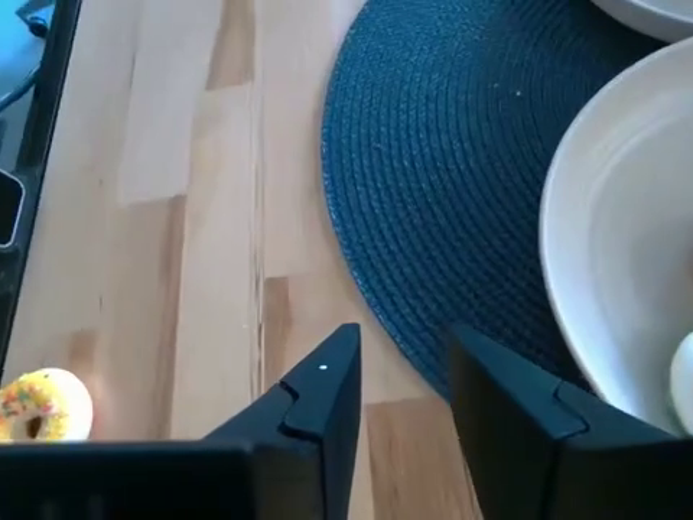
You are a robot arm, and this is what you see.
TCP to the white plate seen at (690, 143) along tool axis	11.2 cm.
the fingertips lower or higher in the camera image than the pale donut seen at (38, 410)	Higher.
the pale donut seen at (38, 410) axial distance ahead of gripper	6.8 cm.
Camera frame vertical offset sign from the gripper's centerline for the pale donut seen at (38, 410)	Down.
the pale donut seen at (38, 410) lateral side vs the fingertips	Left.
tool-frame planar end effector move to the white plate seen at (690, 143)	13.1 cm right, 3.3 cm up.
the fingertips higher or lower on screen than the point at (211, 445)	Higher.
